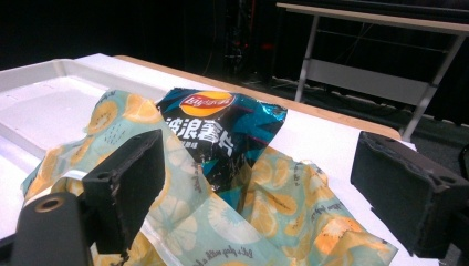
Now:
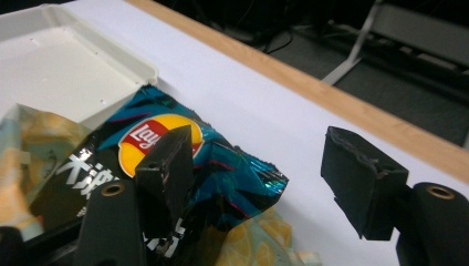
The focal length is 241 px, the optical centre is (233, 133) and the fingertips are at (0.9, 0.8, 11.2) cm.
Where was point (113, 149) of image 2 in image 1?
[176, 109]
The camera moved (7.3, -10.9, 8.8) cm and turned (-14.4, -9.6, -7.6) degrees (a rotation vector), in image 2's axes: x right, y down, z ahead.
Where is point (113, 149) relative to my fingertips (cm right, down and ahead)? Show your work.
In image 1: (176, 109)
Lens distortion: small
Without the rotation = (176, 109) rotated by (14.4, 9.6, 7.6) degrees = (223, 41)
Parallax in x = 223 - 113 = 110 px
Pixels from centre = 223 - 233 = -10 px
Depth = (focal length · move right - pixels from centre · move ahead) / parallax = (241 · 7.3 - (-10) · 8.8) / 110 = (1759.3 - (-88)) / 110 = 1847.3 / 110 = 16.8 cm
Right of the camera = (x - centre x) · depth / focal length = (113 - 233) · 16.8 / 241 = -8.4 cm
Down from the camera = (y - centre y) · depth / focal length = (149 - 133) · 16.8 / 241 = 1.1 cm
Offset = (right, down, depth) - fingertips = (-8.4, 1.1, 16.8) - (0.9, 0.8, 11.2) = (-9.3, 0.3, 5.6) cm
Would the fingertips close on that exact spot? no
